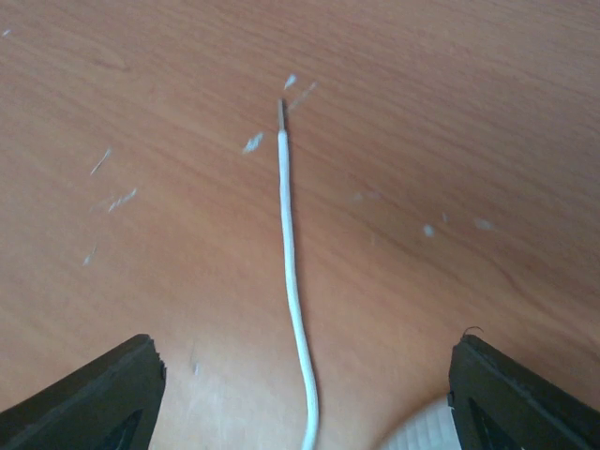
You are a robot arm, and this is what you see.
Give the pixel coordinates of the worktop.

column 468, row 131

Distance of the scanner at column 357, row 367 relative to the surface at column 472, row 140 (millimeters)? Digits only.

Not found.

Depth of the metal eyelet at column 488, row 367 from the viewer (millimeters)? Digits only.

Not in the image.

